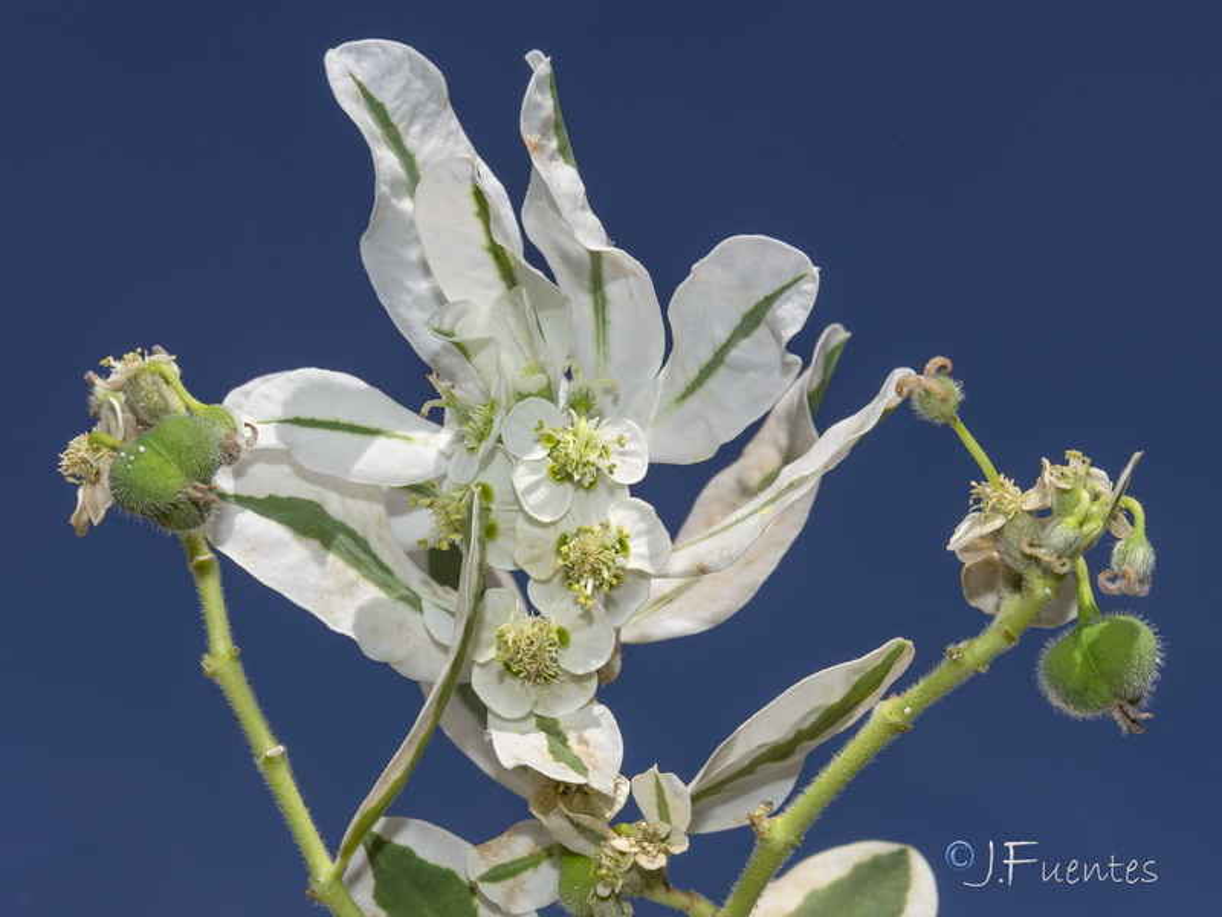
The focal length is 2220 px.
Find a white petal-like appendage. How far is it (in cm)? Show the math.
Position in the image: (585, 257)
Edges: (527, 58), (637, 398)
Span in pixels = √((637 - 527)² + (398 - 58)²) = 357 px
Actual span ≈ 2.2 cm
Depth = focal length × actual span / span in pixels = 2220 × 2.2 / 357 = 13.7 cm
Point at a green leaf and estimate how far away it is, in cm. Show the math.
Position in the image: (437, 693)
Edges: (342, 867), (486, 509)
Span in pixels = √((486 - 342)² + (867 - 509)²) = 386 px
Actual span ≈ 2.2 cm
Depth = focal length × actual span / span in pixels = 2220 × 2.2 / 386 = 12.7 cm
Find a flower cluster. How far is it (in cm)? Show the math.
Position in the image: (1044, 534)
Edges: (963, 569), (1131, 499)
Span in pixels = √((1131 - 963)² + (569 - 499)²) = 182 px
Actual span ≈ 1.1 cm
Depth = focal length × actual span / span in pixels = 2220 × 1.1 / 182 = 13.4 cm
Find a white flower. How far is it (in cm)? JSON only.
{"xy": [594, 558], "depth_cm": 13.4}
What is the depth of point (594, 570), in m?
0.134
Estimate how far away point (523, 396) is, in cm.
13.8
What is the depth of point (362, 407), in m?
0.138
